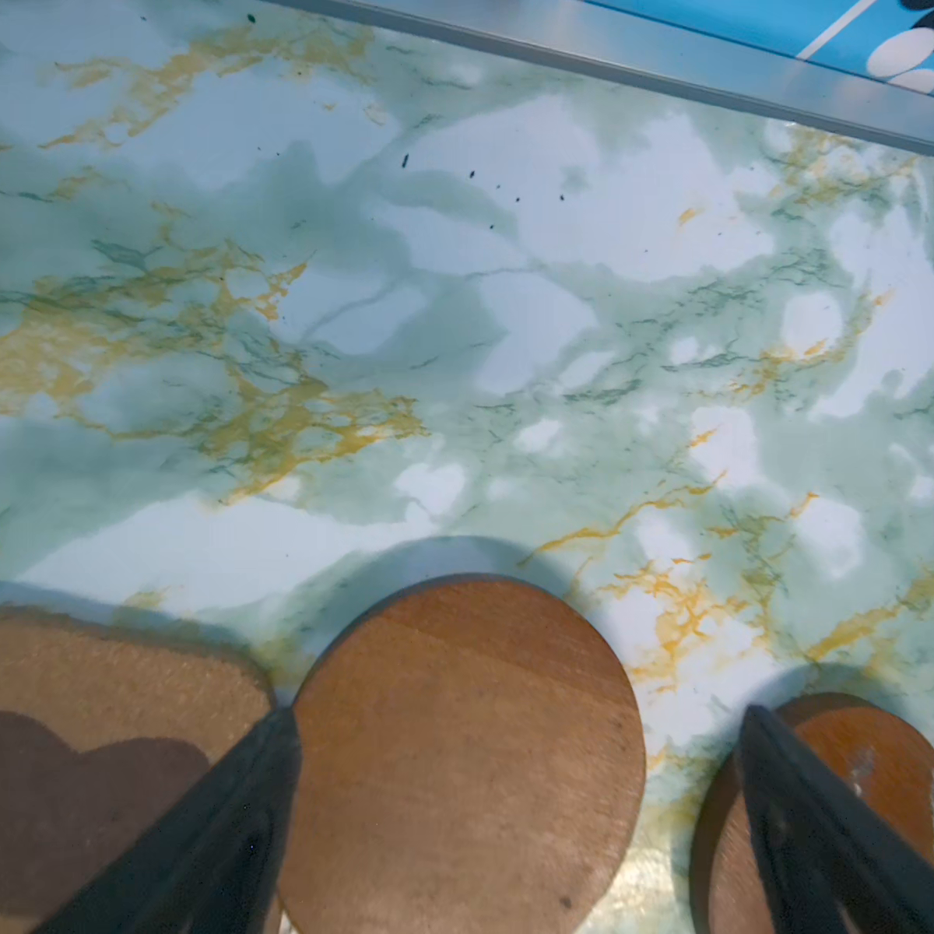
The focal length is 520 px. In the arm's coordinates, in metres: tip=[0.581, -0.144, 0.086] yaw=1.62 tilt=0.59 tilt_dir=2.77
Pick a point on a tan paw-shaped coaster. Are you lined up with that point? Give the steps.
Tan paw-shaped coaster: pixel (40, 731)
Spot straight below the gripper: (455, 637)
Gap right in the picture ≈ -0.103 m
Gap up in the picture ≈ -0.016 m
Picture right, in the arm's axes = (cos(yaw), sin(yaw)) = (cos(1.62), sin(1.62)) = (-0.049, 0.999)
Picture up, in the arm's axes = (-sin(yaw), cos(yaw)) = (-0.999, -0.049)
Move = gap right × picture right + gap up × picture up = -0.103 × (-0.049, 0.999) + (-0.016) × (-0.999, -0.049) = (0.021, -0.102) m
New position = tip + move = (0.581, -0.144) + (0.021, -0.102) = (0.602, -0.246) m
Length of the move = √(0.021² + (-0.102)²) = 0.104 m
Lined up (within 0.02 m)? 0.104 ≥ 0.02, so no
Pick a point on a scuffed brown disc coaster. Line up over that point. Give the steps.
Scuffed brown disc coaster: pixel (470, 786)
Spot straight below the gripper: (455, 637)
Gap right in the picture ≈ 0.005 m
Gap up in the picture ≈ -0.041 m
Picture right, in the arm's axes = (cos(yaw), sin(yaw)) = (cos(1.62), sin(1.62)) = (-0.049, 0.999)
Picture up, in the arm's axes = (-sin(yaw), cos(yaw)) = (-0.999, -0.049)
Move = gap right × picture right + gap up × picture up = 0.005 × (-0.049, 0.999) + (-0.041) × (-0.999, -0.049) = (0.041, 0.007) m
New position = tip + move = (0.581, -0.144) + (0.041, 0.007) = (0.622, -0.137) m
Length of the move = √(0.041² + 0.007²) = 0.042 m
Already lined up (within 0.02 m)? 0.042 ≥ 0.02, so no
